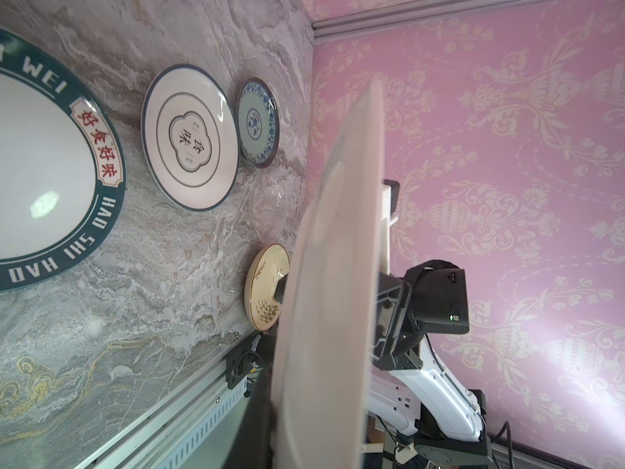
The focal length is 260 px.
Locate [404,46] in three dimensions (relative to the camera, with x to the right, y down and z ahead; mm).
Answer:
(239, -468, 718)

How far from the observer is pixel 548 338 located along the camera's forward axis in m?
0.69

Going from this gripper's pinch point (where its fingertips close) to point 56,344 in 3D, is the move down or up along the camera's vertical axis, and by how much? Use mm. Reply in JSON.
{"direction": "down", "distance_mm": 50}

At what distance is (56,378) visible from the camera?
0.766ft

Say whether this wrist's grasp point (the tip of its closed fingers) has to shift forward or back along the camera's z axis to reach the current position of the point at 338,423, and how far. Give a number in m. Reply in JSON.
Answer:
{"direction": "back", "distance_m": 0.037}

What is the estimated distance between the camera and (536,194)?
0.66 m

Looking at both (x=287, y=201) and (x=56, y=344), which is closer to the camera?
(x=56, y=344)

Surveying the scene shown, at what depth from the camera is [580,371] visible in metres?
0.67

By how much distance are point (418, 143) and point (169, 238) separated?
65.9 cm

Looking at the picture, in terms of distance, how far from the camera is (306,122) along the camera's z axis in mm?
740

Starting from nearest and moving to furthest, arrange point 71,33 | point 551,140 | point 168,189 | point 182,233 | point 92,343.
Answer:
point 71,33
point 92,343
point 168,189
point 182,233
point 551,140

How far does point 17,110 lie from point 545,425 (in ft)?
3.58

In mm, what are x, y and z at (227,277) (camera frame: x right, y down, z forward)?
(-158, 74, 472)

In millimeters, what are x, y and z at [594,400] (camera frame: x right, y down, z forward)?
(637, 352, 671)

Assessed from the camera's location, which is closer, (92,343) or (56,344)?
(56,344)

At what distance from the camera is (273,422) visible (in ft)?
0.23

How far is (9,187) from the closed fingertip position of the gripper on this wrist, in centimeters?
26.4

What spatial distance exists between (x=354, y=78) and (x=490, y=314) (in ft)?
2.29

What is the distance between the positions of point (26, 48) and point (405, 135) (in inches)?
29.22

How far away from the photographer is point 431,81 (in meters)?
0.71

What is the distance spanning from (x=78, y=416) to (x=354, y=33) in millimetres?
940

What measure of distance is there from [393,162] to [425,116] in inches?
5.11

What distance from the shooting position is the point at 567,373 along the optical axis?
2.239 feet

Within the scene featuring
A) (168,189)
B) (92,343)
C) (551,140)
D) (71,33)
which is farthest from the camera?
(551,140)

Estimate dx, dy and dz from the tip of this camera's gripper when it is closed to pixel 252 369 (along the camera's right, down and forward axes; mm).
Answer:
(-122, 222, 465)

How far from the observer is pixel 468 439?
425 millimetres

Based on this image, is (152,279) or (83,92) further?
(152,279)
